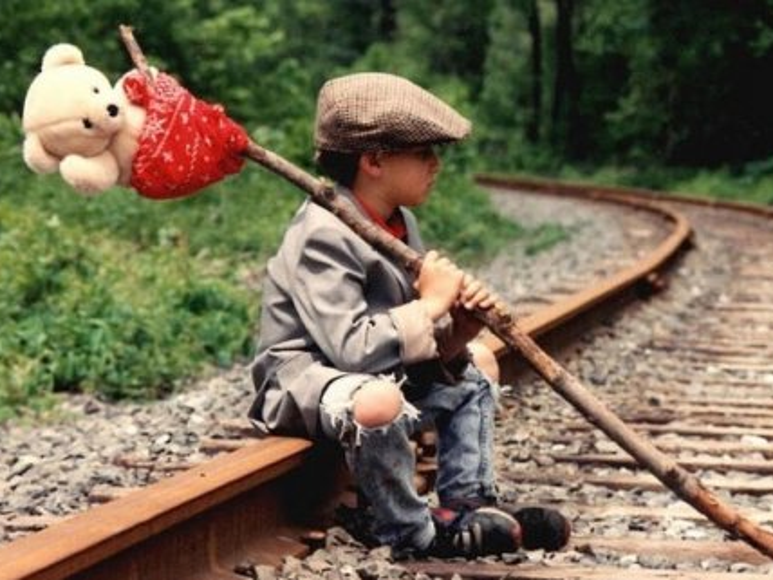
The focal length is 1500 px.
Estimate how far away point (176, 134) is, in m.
3.24
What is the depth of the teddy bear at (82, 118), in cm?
306.4
